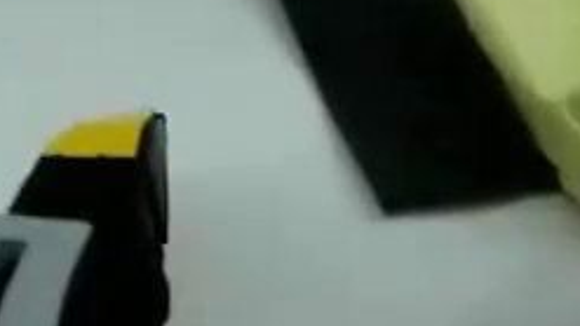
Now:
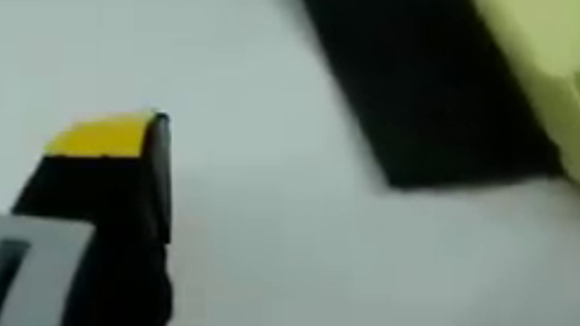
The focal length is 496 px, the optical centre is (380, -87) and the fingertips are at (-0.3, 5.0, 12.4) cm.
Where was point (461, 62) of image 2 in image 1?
[452, 79]
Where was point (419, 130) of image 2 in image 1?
[409, 149]
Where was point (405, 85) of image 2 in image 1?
[395, 104]
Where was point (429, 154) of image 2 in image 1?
[421, 176]
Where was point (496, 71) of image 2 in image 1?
[490, 86]
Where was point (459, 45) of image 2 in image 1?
[450, 62]
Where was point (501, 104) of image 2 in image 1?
[494, 120]
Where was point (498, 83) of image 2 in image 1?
[492, 98]
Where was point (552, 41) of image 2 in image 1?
[546, 58]
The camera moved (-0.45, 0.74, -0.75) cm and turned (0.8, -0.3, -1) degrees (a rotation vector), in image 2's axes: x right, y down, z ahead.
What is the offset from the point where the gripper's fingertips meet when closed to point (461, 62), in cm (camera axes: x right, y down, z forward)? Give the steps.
In image 1: (452, 79)
Lens distortion: small
Corrected for the turn = (452, 79) rotated by (-0.8, 0.3, 1) degrees = (452, 88)
Parallax in y = 88 - 62 = 26 px
Pixels from centre = 88 - (-87) = 175 px
Depth = (focal length * move down - pixels from centre * move ahead) / parallax = (496 * 0.74 - 175 * (-0.75)) / 26 = (367.04 - (-131.25)) / 26 = 498.29 / 26 = 19.2 cm
Right of the camera: about 3.3 cm
Down from the camera: about 6.0 cm
Offset = (right, down, depth) - fingertips = (3.3, 6.0, 19.2) - (-0.3, 5.0, 12.4) = (3.6, 1.0, 6.8) cm
Between the fingers? no
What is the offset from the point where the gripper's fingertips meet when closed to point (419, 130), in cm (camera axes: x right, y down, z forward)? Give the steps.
In image 1: (409, 149)
Lens distortion: too large to triangulate
Depth: about 17.6 cm
Right of the camera: about 1.5 cm
Down from the camera: about 8.3 cm
Offset = (right, down, depth) - fingertips = (1.5, 8.3, 17.6) - (-0.3, 5.0, 12.4) = (1.8, 3.3, 5.2) cm
Between the fingers? no
